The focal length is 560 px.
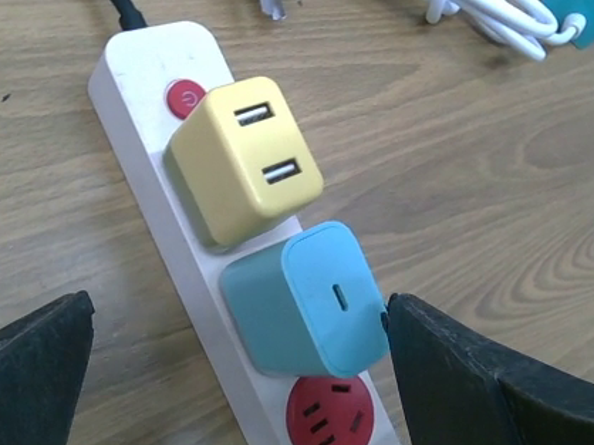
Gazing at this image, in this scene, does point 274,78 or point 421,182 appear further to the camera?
point 421,182

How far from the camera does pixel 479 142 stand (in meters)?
0.32

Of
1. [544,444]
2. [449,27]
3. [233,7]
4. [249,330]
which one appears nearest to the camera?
[544,444]

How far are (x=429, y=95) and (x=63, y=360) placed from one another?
0.25m

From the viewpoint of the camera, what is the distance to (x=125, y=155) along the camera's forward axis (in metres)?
0.20

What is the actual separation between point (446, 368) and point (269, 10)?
19.3 centimetres

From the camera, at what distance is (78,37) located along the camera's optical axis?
217 mm

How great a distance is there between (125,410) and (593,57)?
1.291ft

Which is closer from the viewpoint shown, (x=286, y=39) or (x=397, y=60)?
(x=286, y=39)

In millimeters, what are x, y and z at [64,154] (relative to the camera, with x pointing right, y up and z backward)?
(-87, 25, -203)

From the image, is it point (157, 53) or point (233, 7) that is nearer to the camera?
point (157, 53)

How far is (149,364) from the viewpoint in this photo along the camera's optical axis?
0.654ft

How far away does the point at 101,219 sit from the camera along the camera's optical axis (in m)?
0.20

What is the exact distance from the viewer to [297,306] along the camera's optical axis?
15.0cm

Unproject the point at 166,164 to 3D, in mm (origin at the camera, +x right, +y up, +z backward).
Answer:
(-43, 19, -184)

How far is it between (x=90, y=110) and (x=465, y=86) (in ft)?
0.71

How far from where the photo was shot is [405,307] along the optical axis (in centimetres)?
13.6

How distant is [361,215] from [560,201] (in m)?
0.15

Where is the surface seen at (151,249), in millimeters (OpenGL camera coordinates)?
(-56, -10, -211)

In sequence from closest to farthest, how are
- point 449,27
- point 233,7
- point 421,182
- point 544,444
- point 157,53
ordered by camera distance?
point 544,444 < point 157,53 < point 233,7 < point 421,182 < point 449,27

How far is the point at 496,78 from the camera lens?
347 millimetres

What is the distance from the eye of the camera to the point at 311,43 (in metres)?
0.28
